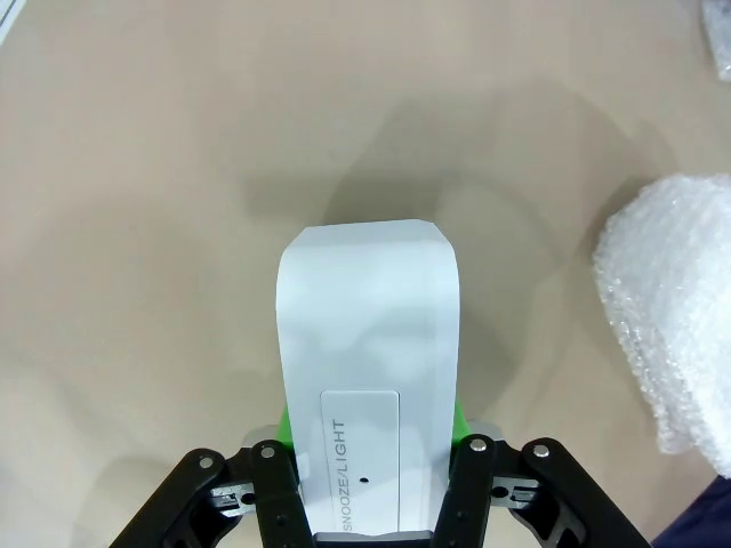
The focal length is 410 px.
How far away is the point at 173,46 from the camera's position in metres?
0.14

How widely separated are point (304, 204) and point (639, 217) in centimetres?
13.6

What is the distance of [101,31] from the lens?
0.14 metres

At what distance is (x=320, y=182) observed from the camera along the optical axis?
163mm

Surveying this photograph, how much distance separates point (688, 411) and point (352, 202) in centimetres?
16.9

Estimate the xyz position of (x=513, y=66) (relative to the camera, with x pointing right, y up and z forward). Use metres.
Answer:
(0.062, 0.091, 0.152)

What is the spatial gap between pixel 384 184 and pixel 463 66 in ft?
0.20

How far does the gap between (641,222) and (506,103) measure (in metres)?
0.07

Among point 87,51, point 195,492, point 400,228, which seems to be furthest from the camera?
point 87,51

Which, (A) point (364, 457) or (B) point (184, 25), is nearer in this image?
(A) point (364, 457)

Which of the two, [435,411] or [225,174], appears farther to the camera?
[225,174]

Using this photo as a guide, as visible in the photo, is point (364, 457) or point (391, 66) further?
point (391, 66)

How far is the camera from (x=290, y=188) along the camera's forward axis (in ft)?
0.53

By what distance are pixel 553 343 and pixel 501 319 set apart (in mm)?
33

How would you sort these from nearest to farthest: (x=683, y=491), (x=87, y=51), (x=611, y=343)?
1. (x=87, y=51)
2. (x=611, y=343)
3. (x=683, y=491)

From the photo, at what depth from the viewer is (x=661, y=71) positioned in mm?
152

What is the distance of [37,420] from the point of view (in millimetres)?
190

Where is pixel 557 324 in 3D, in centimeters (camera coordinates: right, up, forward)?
(9.3, -2.0, 18.8)

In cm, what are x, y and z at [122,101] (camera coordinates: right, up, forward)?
(-10.5, 7.8, 14.6)

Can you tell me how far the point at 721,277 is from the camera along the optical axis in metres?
0.10

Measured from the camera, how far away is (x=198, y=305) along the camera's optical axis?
17.5cm

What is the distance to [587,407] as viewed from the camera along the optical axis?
0.672 feet

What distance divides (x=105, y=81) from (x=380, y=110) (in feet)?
0.40
